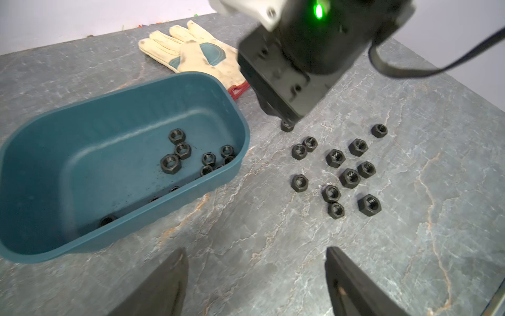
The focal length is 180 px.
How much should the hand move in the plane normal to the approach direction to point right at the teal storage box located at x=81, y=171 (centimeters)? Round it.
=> Left: 23 centimeters, down: 4 centimeters.
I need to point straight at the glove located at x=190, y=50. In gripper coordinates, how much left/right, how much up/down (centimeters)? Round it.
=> Left: 13 centimeters, up: 10 centimeters.
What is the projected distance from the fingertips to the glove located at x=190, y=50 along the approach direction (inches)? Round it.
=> 13 inches.
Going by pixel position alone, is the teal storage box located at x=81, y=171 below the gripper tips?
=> No.
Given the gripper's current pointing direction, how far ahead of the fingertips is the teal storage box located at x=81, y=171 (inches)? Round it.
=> 6 inches.
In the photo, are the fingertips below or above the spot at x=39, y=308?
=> Above.
